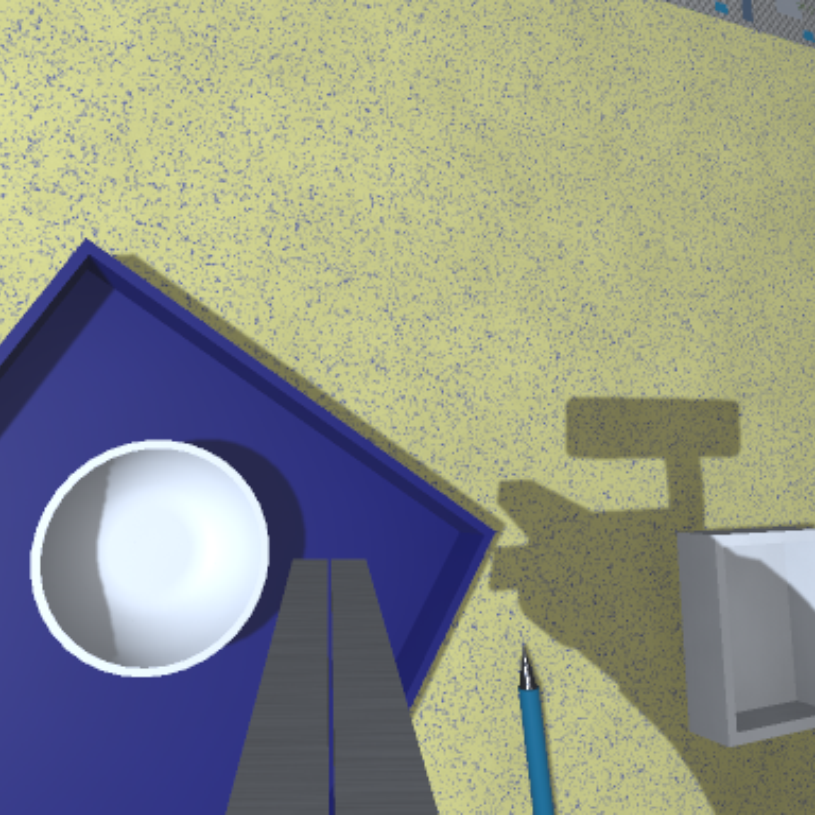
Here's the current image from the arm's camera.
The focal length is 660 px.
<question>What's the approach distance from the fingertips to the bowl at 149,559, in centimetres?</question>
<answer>Around 12.6 cm</answer>
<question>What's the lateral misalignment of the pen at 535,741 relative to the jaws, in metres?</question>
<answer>0.098 m right</answer>
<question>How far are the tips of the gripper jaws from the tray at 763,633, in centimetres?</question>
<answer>Around 37.8 cm</answer>
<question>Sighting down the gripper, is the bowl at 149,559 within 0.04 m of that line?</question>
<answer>No</answer>
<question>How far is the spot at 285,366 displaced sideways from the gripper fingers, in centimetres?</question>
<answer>1.9 cm left</answer>
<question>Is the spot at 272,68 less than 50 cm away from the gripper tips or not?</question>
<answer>Yes</answer>
